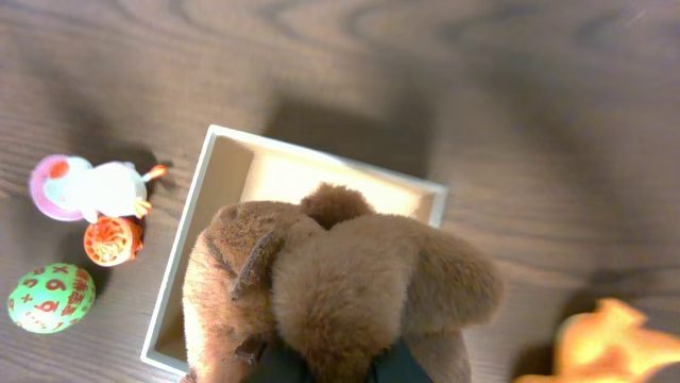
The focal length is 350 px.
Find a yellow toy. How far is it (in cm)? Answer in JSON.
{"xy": [612, 351], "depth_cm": 26.6}
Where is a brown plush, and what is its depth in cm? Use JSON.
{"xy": [322, 275], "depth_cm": 7.6}
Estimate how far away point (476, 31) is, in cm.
35.9
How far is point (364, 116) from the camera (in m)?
0.361
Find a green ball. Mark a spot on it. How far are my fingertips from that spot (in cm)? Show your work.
Where the fingertips would meet: at (336, 316), depth ~ 9.5 cm
Green ball: at (50, 301), depth ~ 31.2 cm
Ahead = object depth - fingertip depth = 31.2 - 9.5 = 21.7 cm
Right of the fingertips ~ -26.2 cm
Down from the fingertips ~ 6.7 cm
Total distance = sqrt(ahead**2 + right**2 + down**2) = sqrt(21.7**2 + (-26.2)**2 + 6.7**2) = 34.7 cm
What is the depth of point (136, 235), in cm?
36.0
